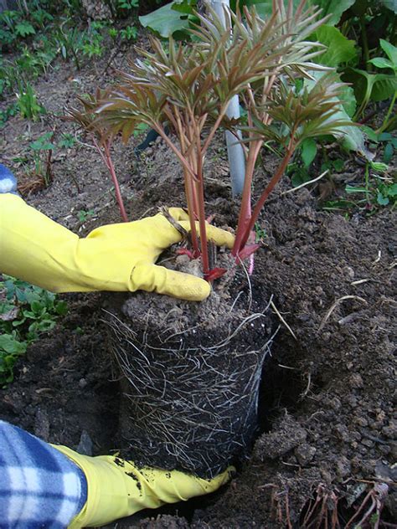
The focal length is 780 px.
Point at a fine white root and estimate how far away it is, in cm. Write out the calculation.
Pixel: (337, 305)
Endpoints: (318, 327), (358, 295)
Span in the image = sqrt((358 - 318)^2 + (327 - 295)^2) = 51 px
Actual span: about 5.8 cm
Distance = focal length * actual span / span in the image = 780 * 5.8 / 51 = 88.7 cm
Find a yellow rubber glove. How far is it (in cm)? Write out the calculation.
Pixel: (131, 487)
Endpoints: (88, 489), (229, 479)
Span in the image = sqrt((229 - 88)^2 + (489 - 479)^2) = 141 px
Actual span: about 15.9 cm
Distance = focal length * actual span / span in the image = 780 * 15.9 / 141 = 88.0 cm
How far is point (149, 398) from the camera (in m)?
0.848
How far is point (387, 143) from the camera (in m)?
1.128
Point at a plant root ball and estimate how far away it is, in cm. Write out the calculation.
Pixel: (188, 378)
Endpoints: (183, 301), (196, 474)
Span in the image = sqrt((196 - 183)^2 + (474 - 301)^2) = 173 px
Actual span: about 18.6 cm
Distance = focal length * actual span / span in the image = 780 * 18.6 / 173 = 83.9 cm
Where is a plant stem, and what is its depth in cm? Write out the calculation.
Pixel: (202, 204)
Endpoints: (197, 127), (205, 278)
Span in the image = sqrt((205 - 197)^2 + (278 - 127)^2) = 151 px
Actual span: about 14.9 cm
Distance = focal length * actual span / span in the image = 780 * 14.9 / 151 = 77.0 cm
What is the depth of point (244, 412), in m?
0.880
